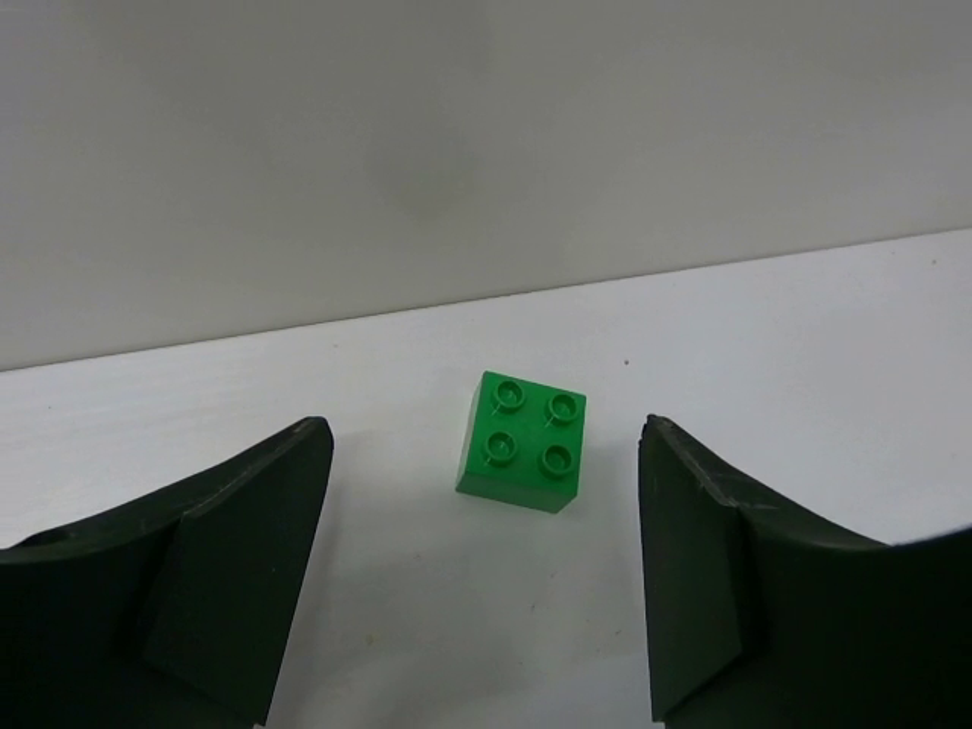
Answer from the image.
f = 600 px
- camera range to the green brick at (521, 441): 0.16 metres
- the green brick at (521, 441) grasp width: 0.03 metres
